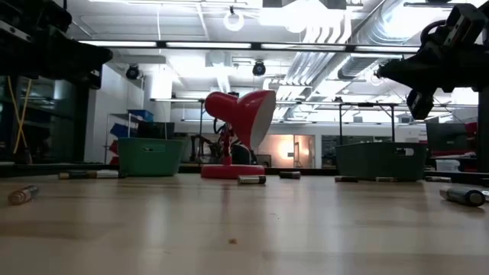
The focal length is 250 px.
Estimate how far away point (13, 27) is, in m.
0.31
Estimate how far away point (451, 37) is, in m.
0.35
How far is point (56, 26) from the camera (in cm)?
38.2
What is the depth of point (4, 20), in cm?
30.0
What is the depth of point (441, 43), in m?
0.41
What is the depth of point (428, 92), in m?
0.42
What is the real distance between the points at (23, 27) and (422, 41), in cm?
62.4
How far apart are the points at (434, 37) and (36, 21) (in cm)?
61.3
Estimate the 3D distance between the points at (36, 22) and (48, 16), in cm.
2.1
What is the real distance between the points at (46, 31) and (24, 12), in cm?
5.8
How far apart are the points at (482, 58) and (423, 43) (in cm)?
9.7
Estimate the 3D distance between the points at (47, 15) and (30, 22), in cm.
2.6
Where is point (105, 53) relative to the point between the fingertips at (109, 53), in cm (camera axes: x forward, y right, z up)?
-0.5, -0.3, -0.2
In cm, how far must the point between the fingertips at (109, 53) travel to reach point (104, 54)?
0.8
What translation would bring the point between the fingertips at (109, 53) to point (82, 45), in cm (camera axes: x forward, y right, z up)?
-1.1, -3.3, 0.7
